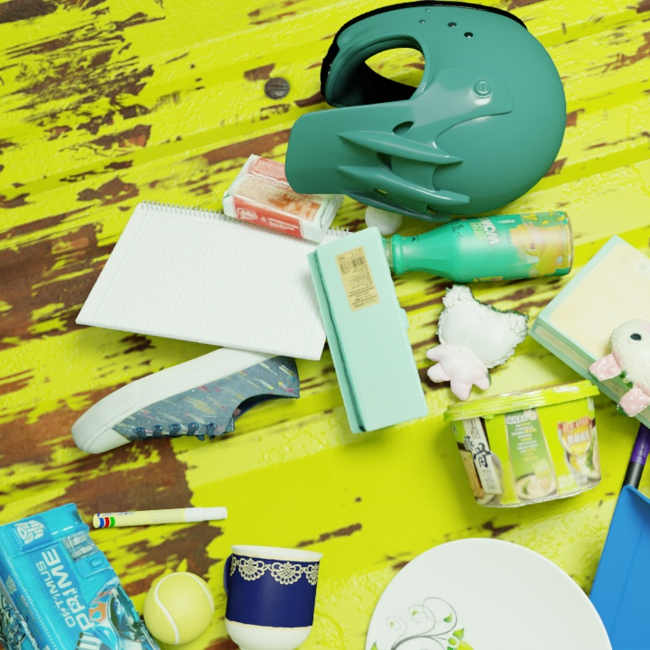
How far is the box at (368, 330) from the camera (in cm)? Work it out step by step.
Opposite edges: (343, 236), (393, 425)
Real size across the view ≈ 18.9 cm
Size in pixels = sqrt((393 - 343)^2 + (425 - 236)^2) = 196 px
Focal length ≈ 830 px
Depth = focal length * real size / size in pixels = 830 * 18.9 / 196 = 80.0 cm
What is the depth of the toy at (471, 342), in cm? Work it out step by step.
Opposite edges: (507, 311), (461, 400)
Real size across the view ≈ 10.2 cm
Size in pixels = sqrt((507 - 461)^2 + (400 - 311)^2) = 100 px
Depth = focal length * real size / size in pixels = 830 * 10.2 / 100 = 84.7 cm
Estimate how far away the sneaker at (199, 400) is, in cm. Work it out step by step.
Opposite edges: (75, 445), (296, 364)
Real size across the view ≈ 23.4 cm
Size in pixels = sqrt((296 - 75)^2 + (445 - 364)^2) = 235 px
Depth = focal length * real size / size in pixels = 830 * 23.4 / 235 = 82.6 cm
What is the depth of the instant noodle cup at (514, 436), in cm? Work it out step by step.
Opposite edges: (446, 418), (599, 392)
Real size across the view ≈ 14.4 cm
Size in pixels = sqrt((599 - 446)^2 + (418 - 392)^2) = 155 px
Depth = focal length * real size / size in pixels = 830 * 14.4 / 155 = 77.1 cm
